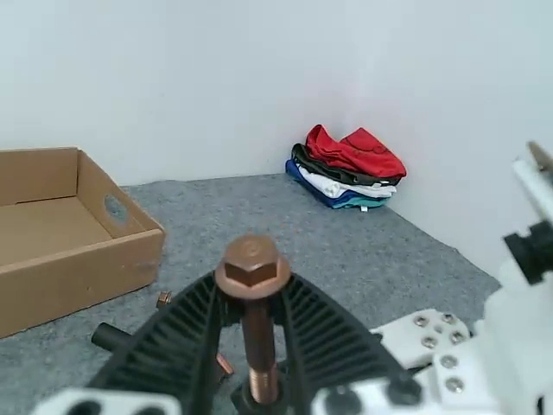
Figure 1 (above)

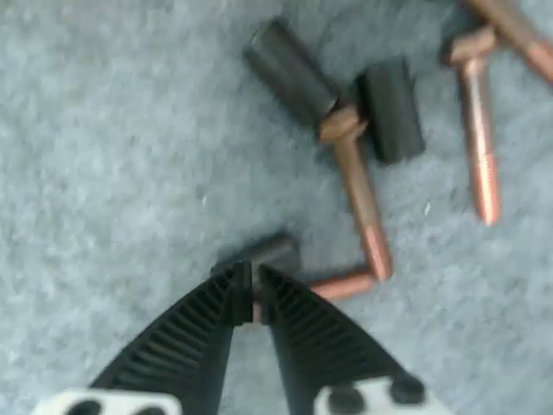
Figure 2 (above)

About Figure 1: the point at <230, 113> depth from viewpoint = 62 centimeters
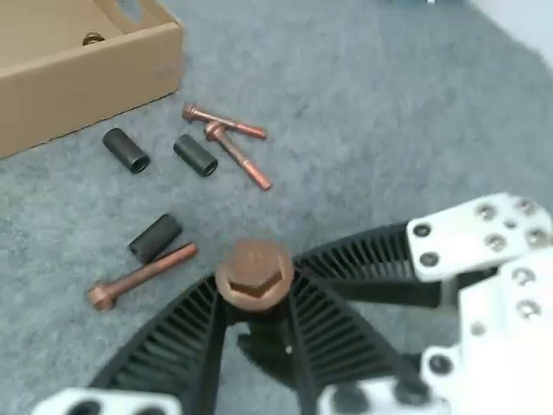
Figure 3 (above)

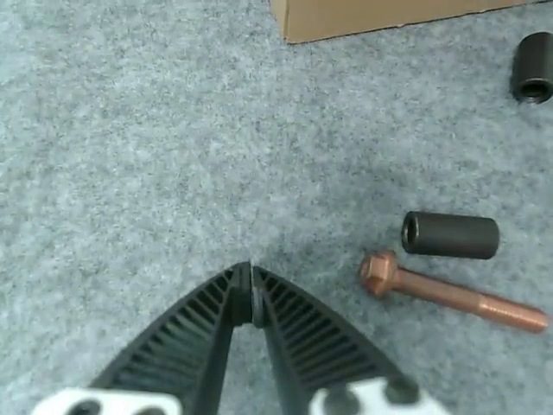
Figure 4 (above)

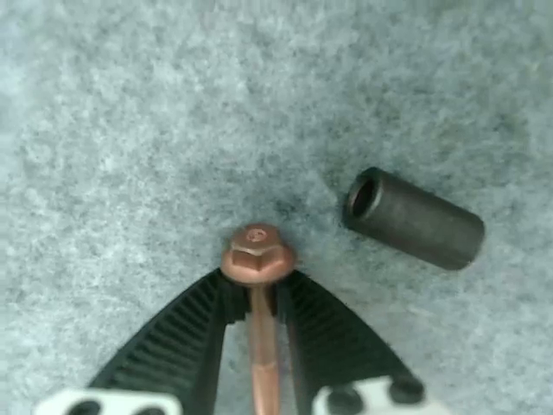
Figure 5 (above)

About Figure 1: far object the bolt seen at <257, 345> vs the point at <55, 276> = the point at <55, 276>
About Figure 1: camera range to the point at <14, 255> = 38 centimeters
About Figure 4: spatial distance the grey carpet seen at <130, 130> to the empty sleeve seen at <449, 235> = 15 centimeters
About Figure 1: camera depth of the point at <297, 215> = 63 centimeters
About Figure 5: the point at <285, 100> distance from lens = 10 centimeters
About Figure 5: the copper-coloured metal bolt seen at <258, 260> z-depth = 11 centimeters
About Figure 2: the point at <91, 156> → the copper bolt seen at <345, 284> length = 11 centimeters
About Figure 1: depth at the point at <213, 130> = 62 centimeters
